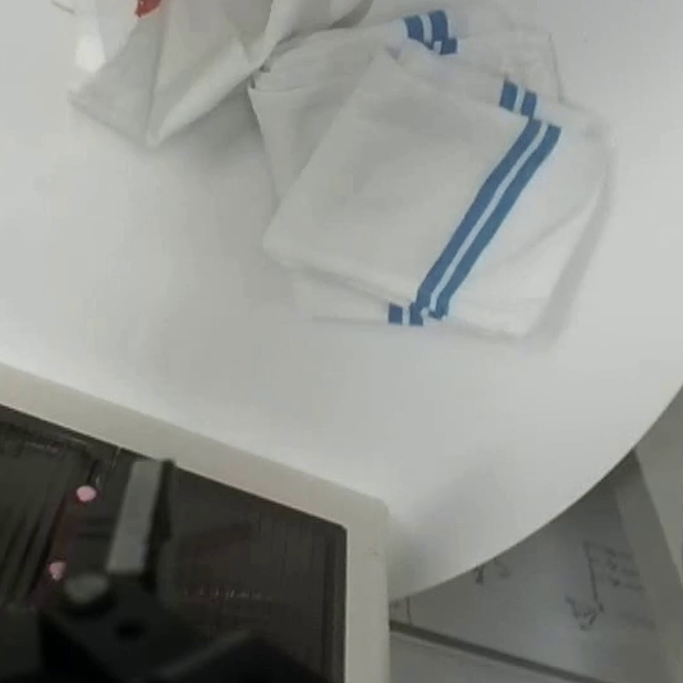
- For a two-finger grasp, how wide is the towel near x=440, y=189?
- Looks like 0.207 m.
